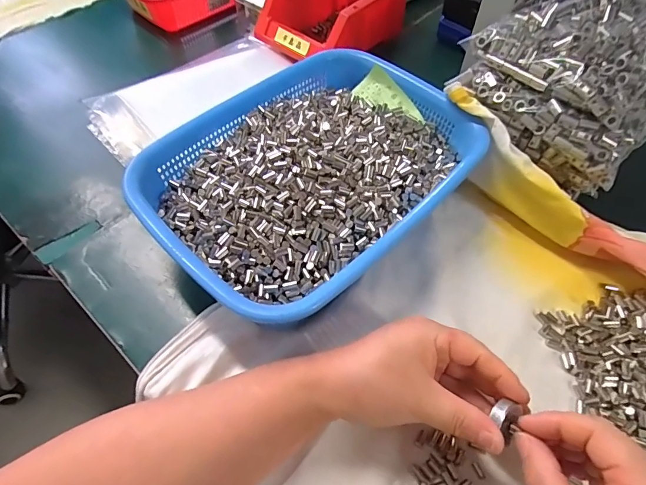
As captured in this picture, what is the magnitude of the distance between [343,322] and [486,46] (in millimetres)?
272

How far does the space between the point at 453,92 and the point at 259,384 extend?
0.296 meters

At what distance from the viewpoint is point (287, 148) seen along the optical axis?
0.346 metres

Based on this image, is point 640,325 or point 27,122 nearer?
point 640,325

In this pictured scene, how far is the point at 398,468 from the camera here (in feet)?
0.900

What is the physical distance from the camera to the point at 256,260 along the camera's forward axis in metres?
0.310

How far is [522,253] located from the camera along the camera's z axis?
1.222ft

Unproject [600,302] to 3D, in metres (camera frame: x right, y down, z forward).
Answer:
(0.235, 0.050, 0.343)

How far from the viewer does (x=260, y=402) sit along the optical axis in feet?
0.795

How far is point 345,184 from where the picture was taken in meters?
0.336

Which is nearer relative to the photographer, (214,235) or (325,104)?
(214,235)

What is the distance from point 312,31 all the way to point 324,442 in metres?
0.526

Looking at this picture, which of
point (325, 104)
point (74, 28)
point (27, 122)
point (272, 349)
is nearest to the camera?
point (272, 349)

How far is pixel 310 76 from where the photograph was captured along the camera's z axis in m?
0.419

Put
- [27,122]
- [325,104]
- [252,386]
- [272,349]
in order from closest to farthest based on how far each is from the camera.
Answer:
[252,386] → [272,349] → [325,104] → [27,122]

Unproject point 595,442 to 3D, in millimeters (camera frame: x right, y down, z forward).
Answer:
(138, 102, 206)

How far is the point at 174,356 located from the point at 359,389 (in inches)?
5.86

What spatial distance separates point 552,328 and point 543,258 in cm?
6.9

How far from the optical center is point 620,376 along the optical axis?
30.3 centimetres

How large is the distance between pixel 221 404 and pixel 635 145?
38.4 cm

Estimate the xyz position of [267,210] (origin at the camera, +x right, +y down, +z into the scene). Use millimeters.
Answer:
(-44, -26, 325)

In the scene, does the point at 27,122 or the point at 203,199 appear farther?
the point at 27,122

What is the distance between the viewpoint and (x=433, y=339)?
0.250 meters
